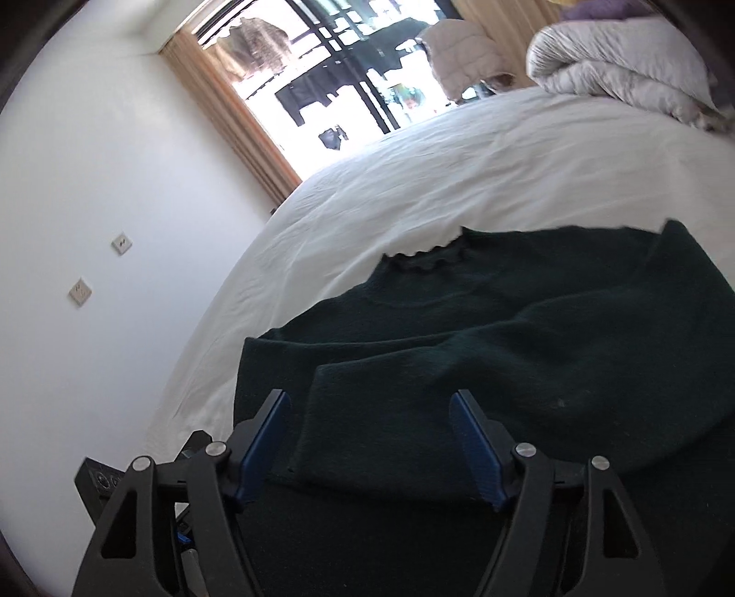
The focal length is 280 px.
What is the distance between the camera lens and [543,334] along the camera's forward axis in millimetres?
150

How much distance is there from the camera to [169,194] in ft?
4.020

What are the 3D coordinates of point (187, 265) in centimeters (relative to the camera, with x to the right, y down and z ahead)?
(-101.6, -28.9, 132.4)

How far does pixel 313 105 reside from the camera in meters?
2.505

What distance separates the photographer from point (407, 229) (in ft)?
1.064

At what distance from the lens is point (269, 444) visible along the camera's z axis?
8.5cm

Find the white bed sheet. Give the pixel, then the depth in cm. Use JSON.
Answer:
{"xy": [460, 161], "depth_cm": 41.9}

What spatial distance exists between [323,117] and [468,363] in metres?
3.431

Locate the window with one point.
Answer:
(331, 74)

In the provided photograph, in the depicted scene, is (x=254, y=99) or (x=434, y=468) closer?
(x=434, y=468)

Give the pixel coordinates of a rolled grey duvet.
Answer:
(620,69)

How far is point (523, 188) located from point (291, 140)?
10.303 ft

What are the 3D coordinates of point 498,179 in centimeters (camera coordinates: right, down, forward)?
(17.2, -18.2, 31.3)

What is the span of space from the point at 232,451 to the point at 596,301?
21.2cm

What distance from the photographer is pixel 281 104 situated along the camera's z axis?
7.963ft

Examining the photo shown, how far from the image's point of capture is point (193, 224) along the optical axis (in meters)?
1.388

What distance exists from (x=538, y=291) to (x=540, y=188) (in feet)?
0.549

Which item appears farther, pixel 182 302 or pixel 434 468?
pixel 182 302

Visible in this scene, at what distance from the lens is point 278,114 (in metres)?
2.482

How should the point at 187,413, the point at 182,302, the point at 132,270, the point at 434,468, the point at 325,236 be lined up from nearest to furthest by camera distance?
the point at 434,468 → the point at 187,413 → the point at 325,236 → the point at 132,270 → the point at 182,302
